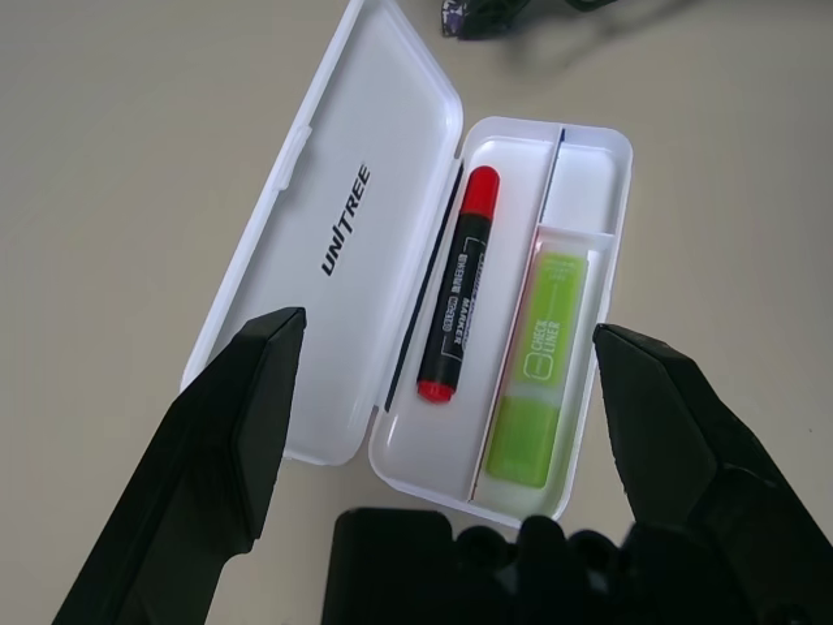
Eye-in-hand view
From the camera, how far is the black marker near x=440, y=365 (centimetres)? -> 23.2 centimetres
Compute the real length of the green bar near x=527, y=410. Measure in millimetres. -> 107 millimetres
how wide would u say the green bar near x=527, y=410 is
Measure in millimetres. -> 24 millimetres
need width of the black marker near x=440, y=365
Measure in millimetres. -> 17 millimetres
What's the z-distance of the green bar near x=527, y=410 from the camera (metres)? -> 0.222 metres
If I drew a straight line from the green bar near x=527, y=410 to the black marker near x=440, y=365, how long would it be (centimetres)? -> 4.3 centimetres
